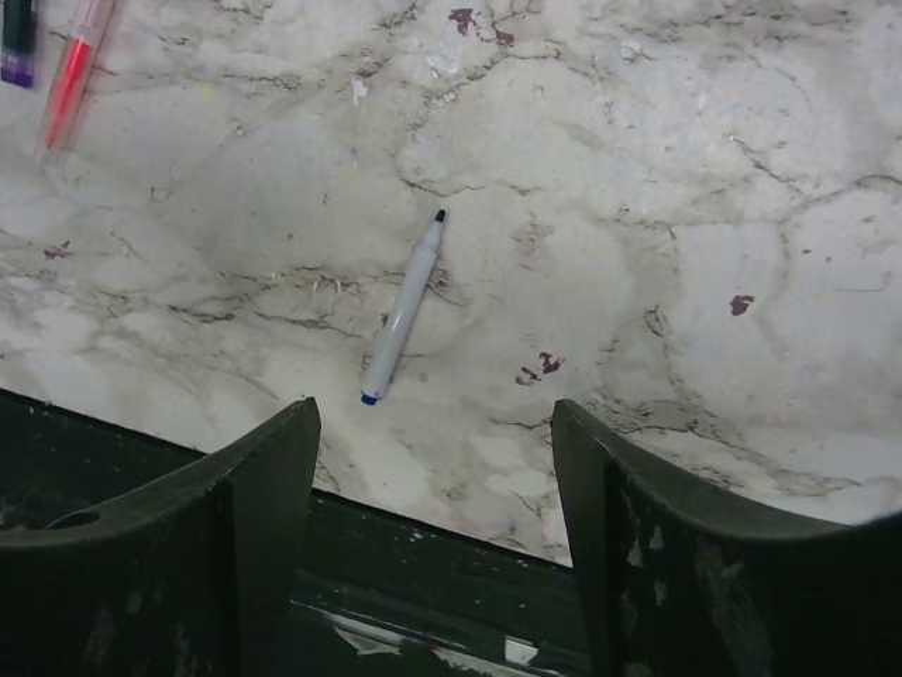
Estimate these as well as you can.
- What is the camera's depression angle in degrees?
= 73
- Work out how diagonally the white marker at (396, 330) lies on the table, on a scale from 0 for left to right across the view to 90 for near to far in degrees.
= 67
